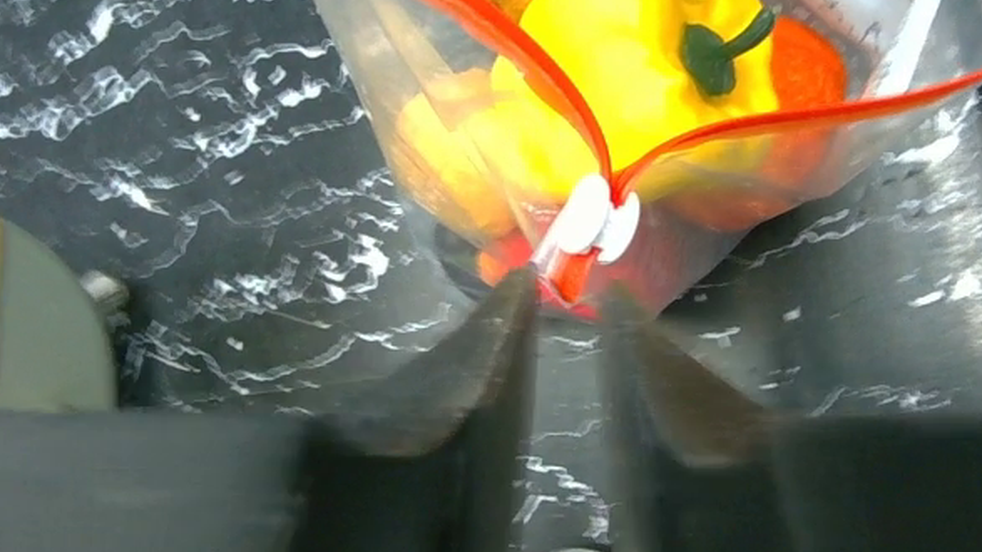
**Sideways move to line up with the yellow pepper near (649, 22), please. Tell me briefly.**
Just about 19 millimetres right.

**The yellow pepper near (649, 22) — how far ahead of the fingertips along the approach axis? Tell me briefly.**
That'd be 65 millimetres.

